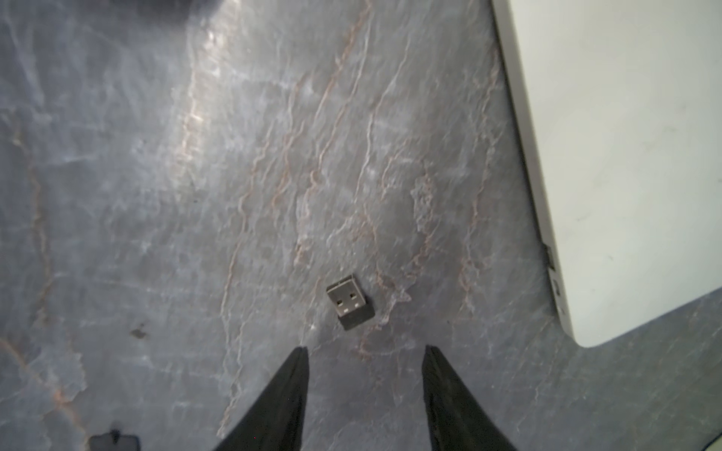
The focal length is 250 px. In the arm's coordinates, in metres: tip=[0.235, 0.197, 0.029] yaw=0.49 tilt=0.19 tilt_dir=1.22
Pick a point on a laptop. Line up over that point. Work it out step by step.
Laptop: at (625, 156)
Where the gripper would land: (358, 327)
Error right in the image: about 0.090 m
Error up in the image: about 0.070 m
Image right, in the arm's axes = (cos(yaw), sin(yaw)) = (cos(0.49), sin(0.49)) = (0.882, 0.471)
Image up, in the arm's axes = (-sin(yaw), cos(yaw)) = (-0.471, 0.882)
Move = error right * image right + error up * image up = 0.090 * (0.882, 0.471) + 0.070 * (-0.471, 0.882) = (0.046, 0.104) m
Goal = tip + move = (0.235, 0.197) + (0.046, 0.104) = (0.281, 0.301) m
Distance to move = sqrt(0.046^2 + 0.104^2) = 0.114 m
Lined up before the move (within 0.02 m)? 0.114 >= 0.02, so no
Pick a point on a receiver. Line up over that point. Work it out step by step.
Receiver: at (351, 302)
Where the gripper would land: (358, 327)
Error right in the image: about -0.003 m
Error up in the image: about 0.013 m
Image right, in the arm's axes = (cos(yaw), sin(yaw)) = (cos(0.49), sin(0.49)) = (0.882, 0.471)
Image up, in the arm's axes = (-sin(yaw), cos(yaw)) = (-0.471, 0.882)
Move = error right * image right + error up * image up = -0.003 * (0.882, 0.471) + 0.013 * (-0.471, 0.882) = (-0.009, 0.010) m
Goal = tip + move = (0.235, 0.197) + (-0.009, 0.010) = (0.226, 0.207) m
Distance to move = sqrt((-0.009)^2 + 0.010^2) = 0.013 m
Lined up before the move (within 0.02 m)? 0.013 < 0.02, so yes
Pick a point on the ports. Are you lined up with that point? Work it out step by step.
Ports: at (550, 256)
Where the gripper would land: (358, 327)
Error right in the image: about 0.080 m
Error up in the image: about 0.031 m
Image right, in the arm's axes = (cos(yaw), sin(yaw)) = (cos(0.49), sin(0.49)) = (0.882, 0.471)
Image up, in the arm's axes = (-sin(yaw), cos(yaw)) = (-0.471, 0.882)
Move = error right * image right + error up * image up = 0.080 * (0.882, 0.471) + 0.031 * (-0.471, 0.882) = (0.056, 0.065) m
Goal = tip + move = (0.235, 0.197) + (0.056, 0.065) = (0.291, 0.262) m
Distance to move = sqrt(0.056^2 + 0.065^2) = 0.086 m
Lined up (within 0.02 m)? 0.086 >= 0.02, so no
